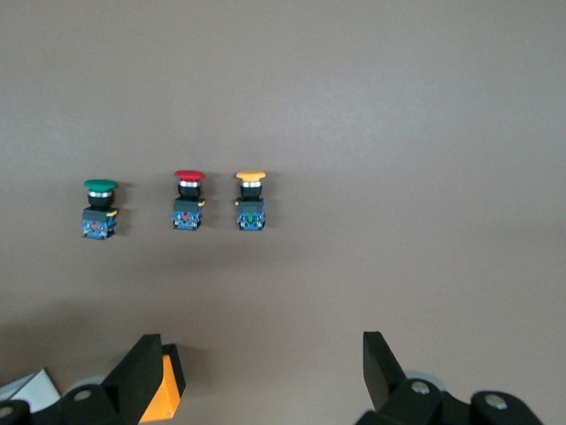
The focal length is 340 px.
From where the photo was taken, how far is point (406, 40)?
0.440 metres

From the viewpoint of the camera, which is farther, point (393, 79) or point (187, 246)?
point (187, 246)

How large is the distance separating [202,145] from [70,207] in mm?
212

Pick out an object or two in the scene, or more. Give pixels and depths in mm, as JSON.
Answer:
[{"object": "yellow button", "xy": [250, 199], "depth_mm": 461}]

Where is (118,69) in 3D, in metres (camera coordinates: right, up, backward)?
(-0.219, 0.191, -0.449)

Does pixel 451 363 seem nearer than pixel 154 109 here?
No

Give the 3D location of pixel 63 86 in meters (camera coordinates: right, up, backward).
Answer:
(-0.297, 0.171, -0.453)

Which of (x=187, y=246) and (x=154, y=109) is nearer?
(x=154, y=109)

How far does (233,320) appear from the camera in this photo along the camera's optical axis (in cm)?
51.6

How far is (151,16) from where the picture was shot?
17.14 inches

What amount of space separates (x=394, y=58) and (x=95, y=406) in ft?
1.560

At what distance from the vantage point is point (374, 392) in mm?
129

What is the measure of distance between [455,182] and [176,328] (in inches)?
18.08

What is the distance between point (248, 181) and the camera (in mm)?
450

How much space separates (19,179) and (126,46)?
24.1 centimetres

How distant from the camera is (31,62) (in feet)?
1.468

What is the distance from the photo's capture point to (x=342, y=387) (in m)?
0.536

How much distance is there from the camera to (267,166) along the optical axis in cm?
47.3
